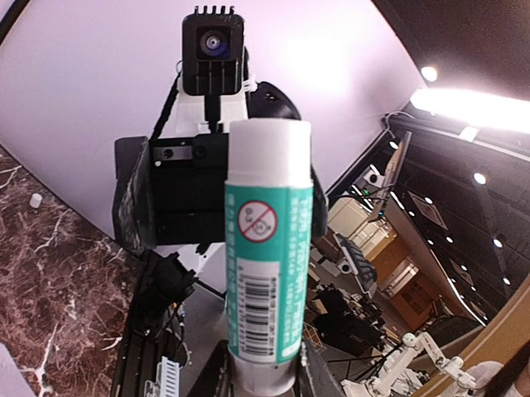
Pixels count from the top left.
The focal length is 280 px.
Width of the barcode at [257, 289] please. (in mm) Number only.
10
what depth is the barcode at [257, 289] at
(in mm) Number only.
72
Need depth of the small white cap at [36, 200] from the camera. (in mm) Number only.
486
